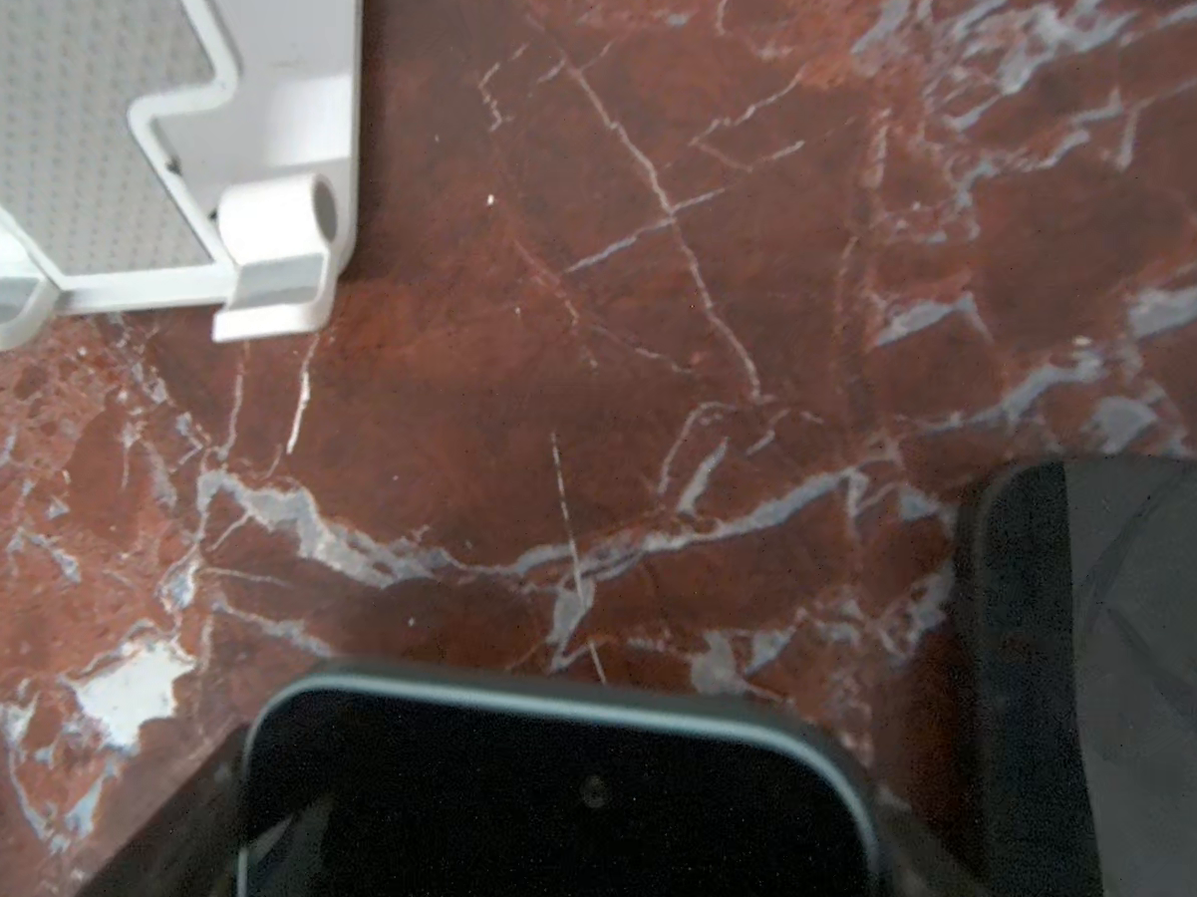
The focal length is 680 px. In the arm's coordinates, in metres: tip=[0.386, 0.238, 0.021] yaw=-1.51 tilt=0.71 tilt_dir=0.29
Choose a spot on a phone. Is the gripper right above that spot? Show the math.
Phone: at (441, 774)
Spot straight below the gripper: (511, 760)
Gap right in the picture ≈ -0.004 m
Gap up in the picture ≈ 0.004 m
Picture right, in the arm's axes = (cos(yaw), sin(yaw)) = (cos(-1.51), sin(-1.51)) = (0.061, -0.998)
Picture up, in the arm's axes = (-sin(yaw), cos(yaw)) = (0.998, 0.061)
Move = gap right × picture right + gap up × picture up = -0.004 × (0.061, -0.998) + 0.004 × (0.998, 0.061) = (0.004, 0.004) m
Target = tip + move = (0.386, 0.238) + (0.004, 0.004) = (0.390, 0.242) m
Length of the move = √(0.004² + 0.004²) = 0.006 m
Lined up (within 0.02 m)? 0.006 < 0.02, so yes
